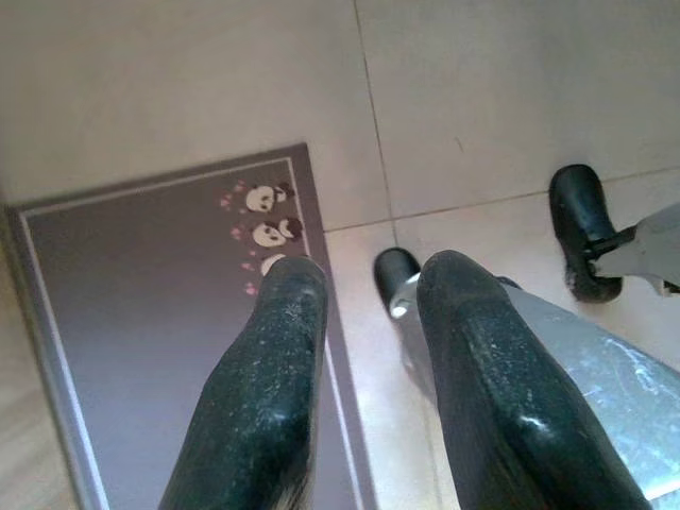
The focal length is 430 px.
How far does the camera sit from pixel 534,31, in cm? Estimated at 57.5cm.
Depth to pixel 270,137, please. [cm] It's about 60.8cm away.
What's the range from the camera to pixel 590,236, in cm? Roughly 56.9cm.
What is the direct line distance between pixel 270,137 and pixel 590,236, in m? The distance is about 0.455m.
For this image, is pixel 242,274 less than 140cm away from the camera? yes
